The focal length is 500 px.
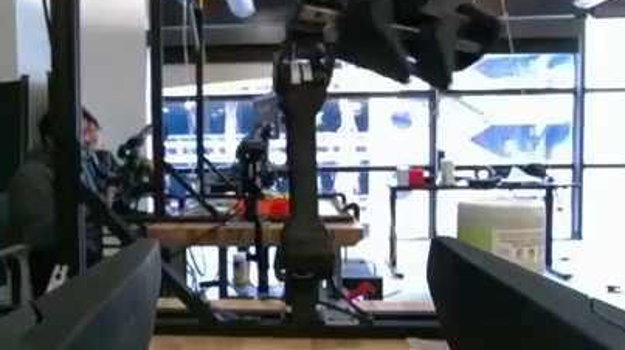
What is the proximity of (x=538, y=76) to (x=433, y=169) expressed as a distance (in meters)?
1.277

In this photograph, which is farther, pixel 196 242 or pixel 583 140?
pixel 583 140

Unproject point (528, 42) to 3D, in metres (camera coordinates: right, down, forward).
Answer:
(1.849, -1.149, 4.601)

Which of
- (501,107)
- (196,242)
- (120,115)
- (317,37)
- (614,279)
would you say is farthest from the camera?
(501,107)

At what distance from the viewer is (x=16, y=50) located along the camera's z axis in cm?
329.3

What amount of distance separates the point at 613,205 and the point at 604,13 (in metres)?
1.650

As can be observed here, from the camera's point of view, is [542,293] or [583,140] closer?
[542,293]

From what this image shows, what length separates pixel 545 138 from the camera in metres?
4.601

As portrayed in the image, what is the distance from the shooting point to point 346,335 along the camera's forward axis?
0.773 meters

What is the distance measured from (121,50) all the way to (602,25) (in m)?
4.021

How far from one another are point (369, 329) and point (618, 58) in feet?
15.592

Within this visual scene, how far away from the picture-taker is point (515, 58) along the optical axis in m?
4.606

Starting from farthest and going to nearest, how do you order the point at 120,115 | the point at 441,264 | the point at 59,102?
the point at 120,115 > the point at 59,102 > the point at 441,264

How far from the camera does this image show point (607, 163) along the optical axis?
461.1cm

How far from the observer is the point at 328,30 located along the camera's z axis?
429 millimetres

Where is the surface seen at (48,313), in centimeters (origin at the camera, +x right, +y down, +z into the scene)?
(-3.7, 2.0, 6.7)

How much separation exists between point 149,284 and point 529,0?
16.736 feet

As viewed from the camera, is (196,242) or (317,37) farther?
(196,242)

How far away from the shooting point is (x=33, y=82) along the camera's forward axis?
329.7 centimetres

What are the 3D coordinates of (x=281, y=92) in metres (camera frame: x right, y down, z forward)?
(-0.048, -0.122, 0.743)

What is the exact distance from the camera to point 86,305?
0.070 metres

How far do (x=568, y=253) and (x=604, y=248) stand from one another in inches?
11.88

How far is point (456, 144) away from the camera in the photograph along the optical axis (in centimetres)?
451.9
